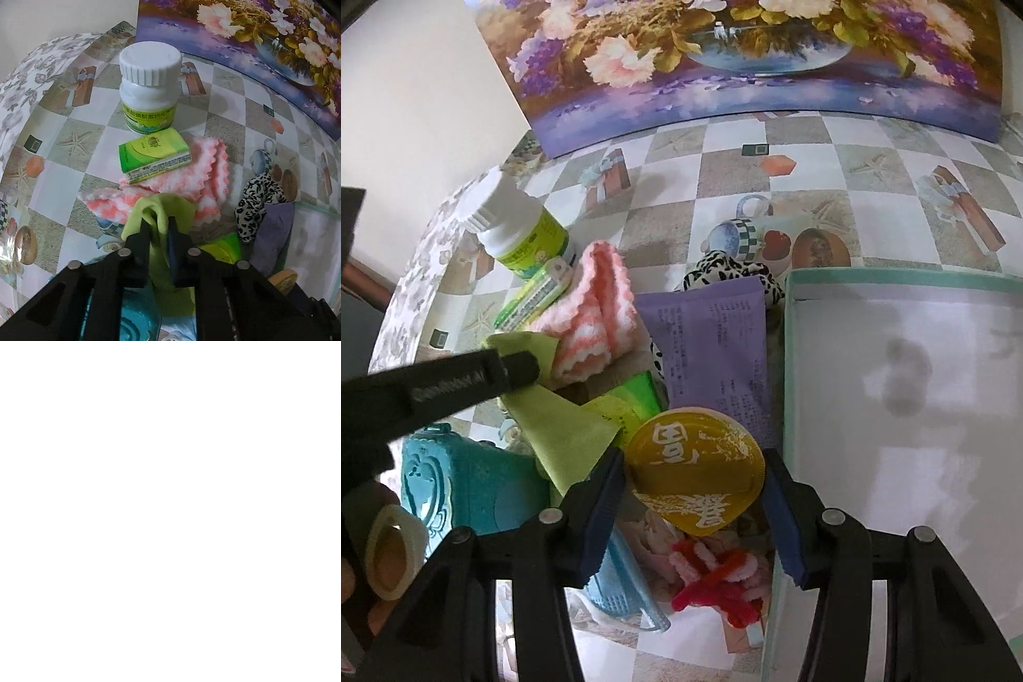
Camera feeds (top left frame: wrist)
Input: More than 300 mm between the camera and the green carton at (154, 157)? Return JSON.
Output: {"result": false}
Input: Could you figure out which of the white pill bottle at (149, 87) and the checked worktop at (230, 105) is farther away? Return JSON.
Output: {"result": "checked worktop"}
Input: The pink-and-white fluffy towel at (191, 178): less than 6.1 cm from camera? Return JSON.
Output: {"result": false}
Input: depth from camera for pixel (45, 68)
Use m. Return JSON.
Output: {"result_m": 0.22}
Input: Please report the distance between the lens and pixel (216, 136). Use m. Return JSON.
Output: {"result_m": 0.21}
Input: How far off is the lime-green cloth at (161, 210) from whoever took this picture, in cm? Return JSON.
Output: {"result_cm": 10}
